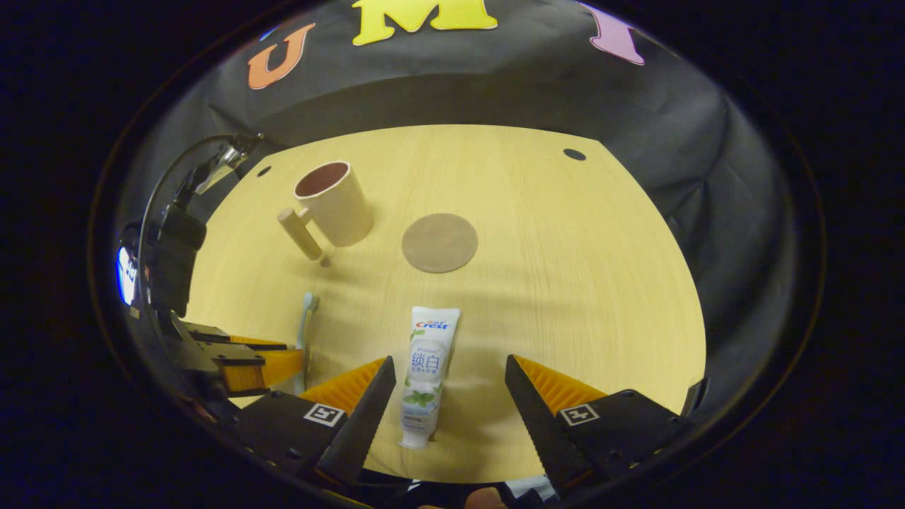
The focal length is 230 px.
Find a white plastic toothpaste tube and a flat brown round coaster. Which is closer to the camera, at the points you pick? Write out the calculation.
White plastic toothpaste tube: pixel (426, 371), depth ≈ 14.7 cm
Flat brown round coaster: pixel (439, 243), depth ≈ 25.1 cm
Depths: 14.7 < 25.1
Answer: white plastic toothpaste tube
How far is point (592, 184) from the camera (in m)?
0.307
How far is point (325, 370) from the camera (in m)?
0.173
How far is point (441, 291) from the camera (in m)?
0.218
